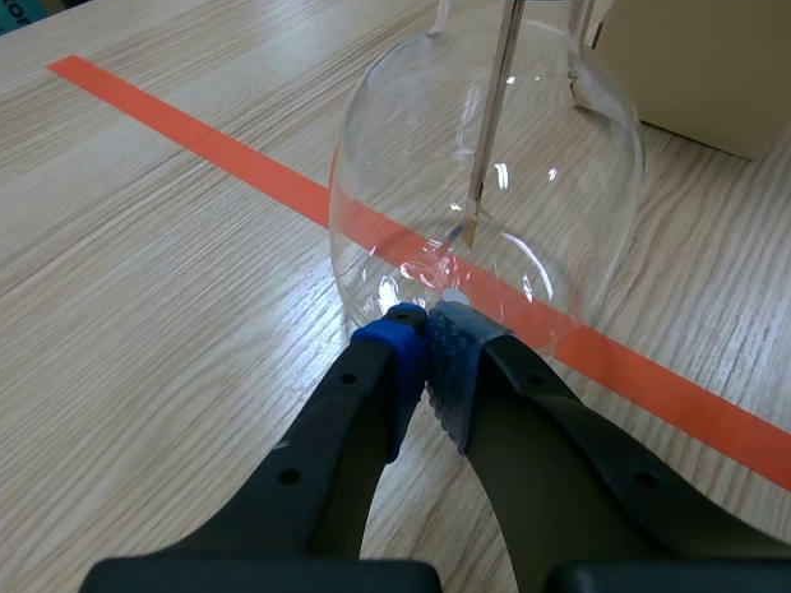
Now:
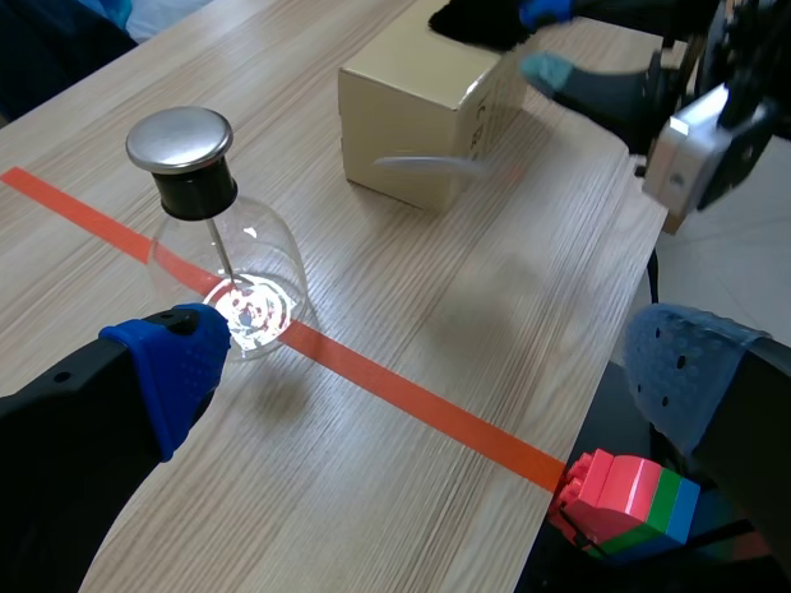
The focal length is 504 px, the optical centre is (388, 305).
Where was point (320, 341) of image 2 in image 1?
[610, 352]
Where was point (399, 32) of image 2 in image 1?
out of view
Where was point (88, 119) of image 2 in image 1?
[181, 8]
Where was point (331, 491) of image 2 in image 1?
out of view
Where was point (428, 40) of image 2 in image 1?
out of view
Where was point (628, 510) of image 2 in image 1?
out of view
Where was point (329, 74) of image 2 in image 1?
out of view
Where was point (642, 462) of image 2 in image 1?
out of view
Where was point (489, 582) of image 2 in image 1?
out of view
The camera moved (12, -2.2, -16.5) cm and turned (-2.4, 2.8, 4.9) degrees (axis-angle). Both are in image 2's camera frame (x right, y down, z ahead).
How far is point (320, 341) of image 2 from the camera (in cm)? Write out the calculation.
In image 1: (610, 352)
Lens distortion: small
Corrected for the turn = (610, 352) rotated by (2.4, -2.8, -4.9) degrees = (583, 312)
Parallax in x = 583 - 320 = 263 px
Pixels from centre = 583 - 388 = 195 px
Depth = (focal length * move right - pixels from centre * move ahead) / parallax = (504 * 12 - 195 * (-16.5)) / 263 = (6048 - (-3217.5)) / 263 = 9265.5 / 263 = 35.2 cm
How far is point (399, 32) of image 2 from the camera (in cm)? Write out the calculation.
In image 1: out of view, so can't triangulate
Estimated depth ~ 38.5 cm
